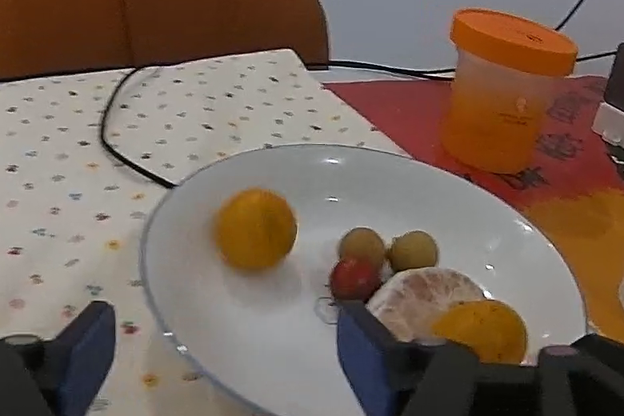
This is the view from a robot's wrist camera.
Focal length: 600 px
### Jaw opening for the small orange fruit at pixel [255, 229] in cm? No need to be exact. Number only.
4

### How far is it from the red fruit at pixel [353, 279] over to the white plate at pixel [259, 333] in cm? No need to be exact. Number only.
5

